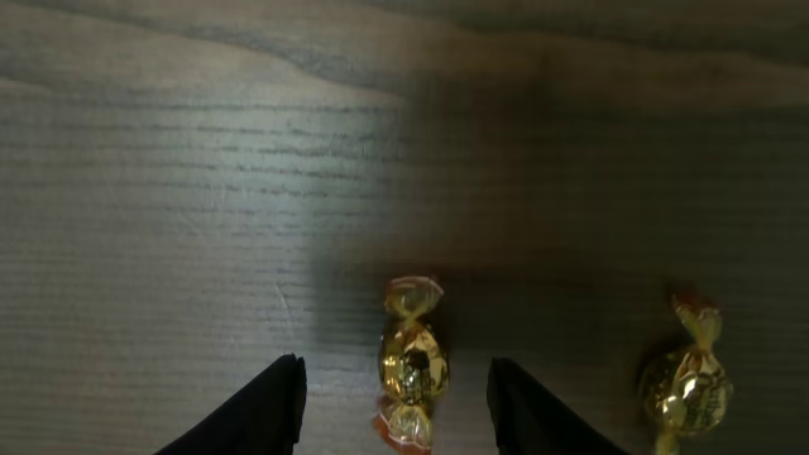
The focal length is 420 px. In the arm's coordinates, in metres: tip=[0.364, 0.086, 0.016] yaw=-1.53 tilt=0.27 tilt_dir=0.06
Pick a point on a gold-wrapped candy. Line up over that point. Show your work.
Gold-wrapped candy: pixel (687, 387)
Where the gripper would land: (404, 324)
Error right in the picture ≈ 0.081 m
Error up in the picture ≈ -0.016 m
Picture right, in the arm's axes = (cos(yaw), sin(yaw)) = (cos(-1.53), sin(-1.53)) = (0.041, -0.999)
Picture up, in the arm's axes = (-sin(yaw), cos(yaw)) = (0.999, 0.041)
Move = error right × picture right + error up × picture up = 0.081 × (0.041, -0.999) + (-0.016) × (0.999, 0.041) = (-0.013, -0.082) m
New position = tip + move = (0.364, 0.086) + (-0.013, -0.082) = (0.351, 0.004) m
Distance to move = √((-0.013)² + (-0.082)²) = 0.083 m
Lined up before the move (within 0.02 m)? 0.083 ≥ 0.02, so no
